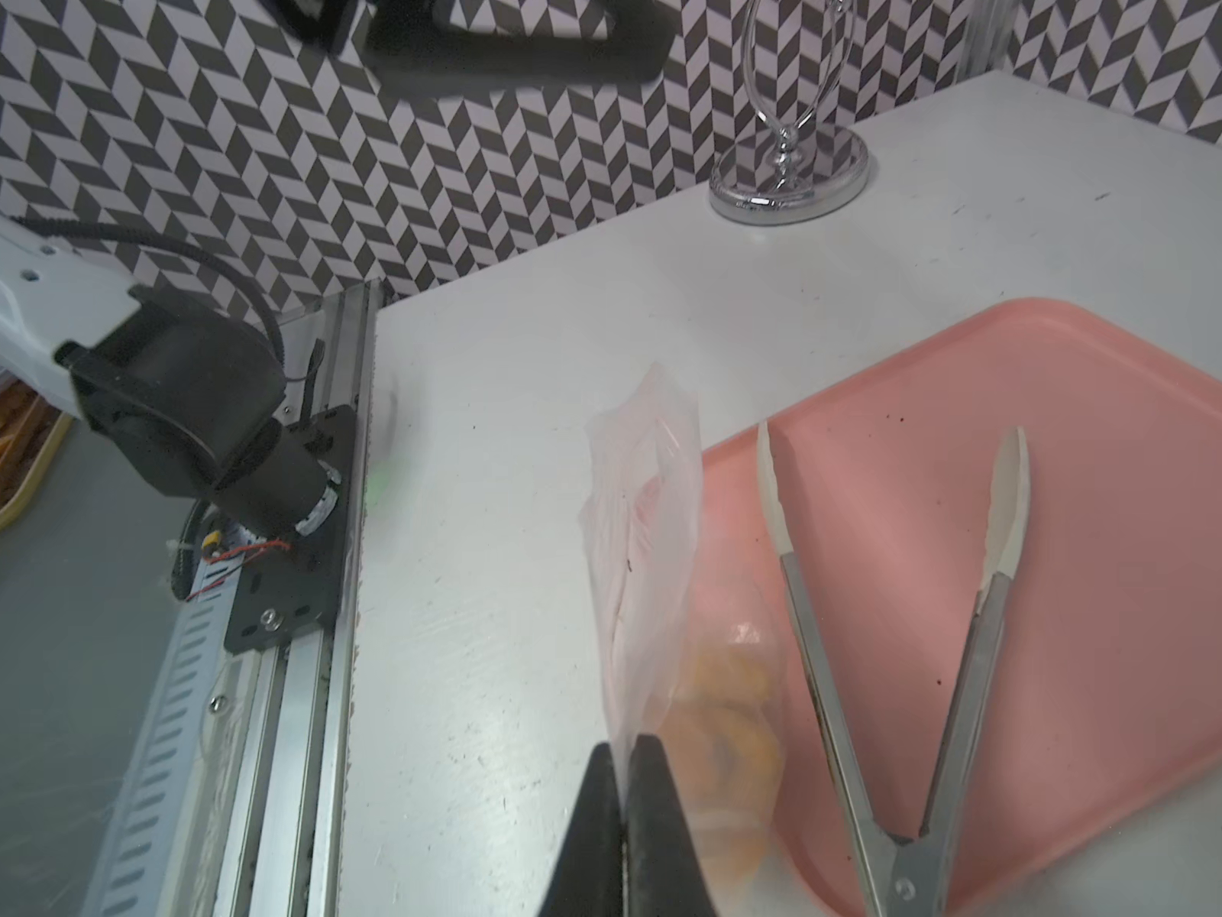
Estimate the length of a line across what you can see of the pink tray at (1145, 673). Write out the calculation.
Real size ≈ 24.6 cm
Opposite edges: (942, 333), (1168, 790)
Size in the image = √((1168 - 942)² + (790 - 333)²) = 510 px
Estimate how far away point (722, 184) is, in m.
0.505
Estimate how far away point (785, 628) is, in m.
0.250
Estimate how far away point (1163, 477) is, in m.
0.255
